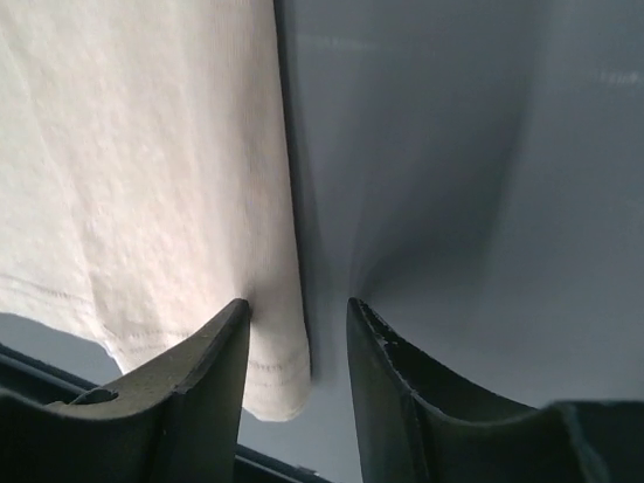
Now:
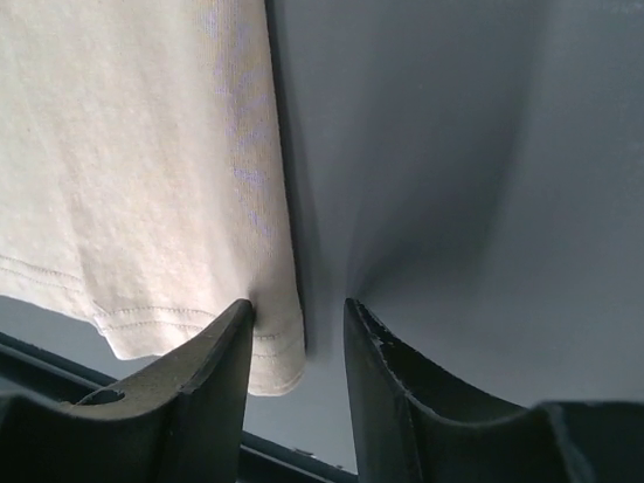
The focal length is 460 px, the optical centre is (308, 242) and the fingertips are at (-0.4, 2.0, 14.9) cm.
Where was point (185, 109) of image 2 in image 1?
[198, 150]
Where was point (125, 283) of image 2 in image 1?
[135, 309]
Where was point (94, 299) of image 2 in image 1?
[104, 324]
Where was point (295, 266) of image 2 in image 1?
[300, 280]
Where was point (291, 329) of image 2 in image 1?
[297, 359]
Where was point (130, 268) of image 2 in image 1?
[140, 294]
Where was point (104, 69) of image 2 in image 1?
[119, 108]
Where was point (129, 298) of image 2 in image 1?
[138, 323]
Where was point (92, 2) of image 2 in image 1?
[109, 47]
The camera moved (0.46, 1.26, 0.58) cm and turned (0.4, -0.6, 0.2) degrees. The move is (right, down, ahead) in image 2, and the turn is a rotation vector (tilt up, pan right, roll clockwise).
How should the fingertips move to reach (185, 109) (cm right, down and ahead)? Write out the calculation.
Same point in image 1: (198, 150)
Lens distortion: small
Corrected for the turn = (198, 150) rotated by (-0.4, 0.6, -0.2) degrees = (203, 154)
Disparity in y = 154 - 109 = 45 px
Pixels from centre = 154 - 242 = -88 px
Depth = (focal length * move down - pixels from centre * move ahead) / disparity = (460 * 1.26 - (-88) * 0.58) / 45 = (579.6 - (-51.04)) / 45 = 630.64 / 45 = 14.0 cm
Right of the camera = (x - centre x) * depth / focal length = (185 - 308) * 14.0 / 460 = -3.7 cm
Down from the camera = (y - centre y) * depth / focal length = (109 - 242) * 14.0 / 460 = -4.0 cm
Offset = (right, down, depth) - fingertips = (-3.7, -4.0, 14.0) - (-0.4, 2.0, 14.9) = (-3.3, -6.0, -0.9) cm
Between the fingers? no
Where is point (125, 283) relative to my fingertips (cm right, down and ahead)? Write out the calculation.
Same point in image 1: (135, 309)
Lens distortion: small
Corrected for the turn = (135, 309) rotated by (-0.4, 0.6, -0.2) degrees = (141, 313)
Disparity in y = 313 - 283 = 30 px
Pixels from centre = 313 - 242 = 71 px
Depth = (focal length * move down - pixels from centre * move ahead) / disparity = (460 * 1.26 - 71 * 0.58) / 30 = (579.6 - 41.18) / 30 = 538.42 / 30 = 17.9 cm
Right of the camera = (x - centre x) * depth / focal length = (125 - 308) * 17.9 / 460 = -7.1 cm
Down from the camera = (y - centre y) * depth / focal length = (283 - 242) * 17.9 / 460 = 1.6 cm
Offset = (right, down, depth) - fingertips = (-7.1, 1.6, 17.9) - (-0.4, 2.0, 14.9) = (-6.7, -0.4, 3.0) cm
Between the fingers? no
